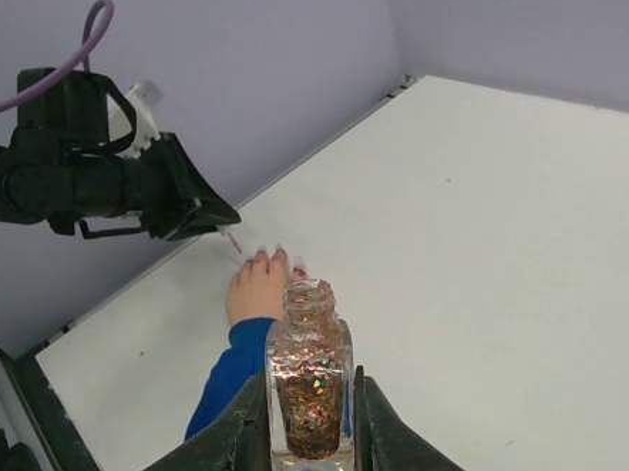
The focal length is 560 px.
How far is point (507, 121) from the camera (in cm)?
73.0
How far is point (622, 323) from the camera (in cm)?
47.6
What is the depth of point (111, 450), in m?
0.542
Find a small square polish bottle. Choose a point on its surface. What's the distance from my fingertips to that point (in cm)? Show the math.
Where the fingertips would meet: pixel (315, 390), depth: about 14.9 cm
Small square polish bottle: pixel (310, 345), depth: about 12.5 cm
Forward = object depth - fingertip depth = 12.5 - 14.9 = -2.4 cm
Right of the fingertips: about 0.0 cm
Down from the fingertips: about -1.3 cm
Total distance = sqrt(forward^2 + right^2 + down^2) = sqrt((-2.4)^2 + 0.0^2 + (-1.3)^2) = 2.7 cm
